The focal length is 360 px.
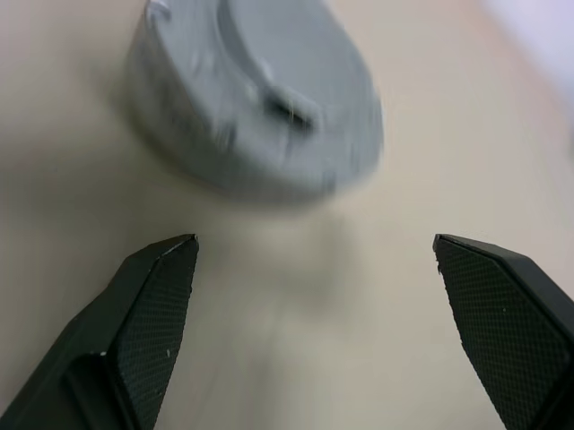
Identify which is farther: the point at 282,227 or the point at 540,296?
the point at 282,227

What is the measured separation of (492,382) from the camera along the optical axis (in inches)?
2.92

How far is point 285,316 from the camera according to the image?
0.341ft

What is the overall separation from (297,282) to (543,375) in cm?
6.6

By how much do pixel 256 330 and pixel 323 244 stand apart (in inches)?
1.55

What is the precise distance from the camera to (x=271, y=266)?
10.8 centimetres

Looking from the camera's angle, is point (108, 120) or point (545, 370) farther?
point (108, 120)

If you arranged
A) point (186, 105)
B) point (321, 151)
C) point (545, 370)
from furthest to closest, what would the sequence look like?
point (321, 151), point (186, 105), point (545, 370)

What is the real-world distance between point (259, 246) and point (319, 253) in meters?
0.024

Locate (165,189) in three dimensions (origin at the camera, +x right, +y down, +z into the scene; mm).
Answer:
(-32, -7, 92)

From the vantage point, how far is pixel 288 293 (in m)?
0.108

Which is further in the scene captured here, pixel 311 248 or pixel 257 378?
pixel 311 248

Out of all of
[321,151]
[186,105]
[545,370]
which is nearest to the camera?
[545,370]

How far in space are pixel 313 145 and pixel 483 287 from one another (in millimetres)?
56

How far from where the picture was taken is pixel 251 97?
0.288ft

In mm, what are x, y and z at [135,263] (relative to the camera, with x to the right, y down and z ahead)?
(-31, 10, 73)

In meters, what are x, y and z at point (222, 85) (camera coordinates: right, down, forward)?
(-0.015, -0.031, 0.084)

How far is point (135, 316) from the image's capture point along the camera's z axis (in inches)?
2.41

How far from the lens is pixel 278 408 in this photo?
9.0cm

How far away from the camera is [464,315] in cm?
8.6

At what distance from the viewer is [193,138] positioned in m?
0.087

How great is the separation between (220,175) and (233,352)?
0.046 m

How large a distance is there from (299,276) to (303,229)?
0.053 feet
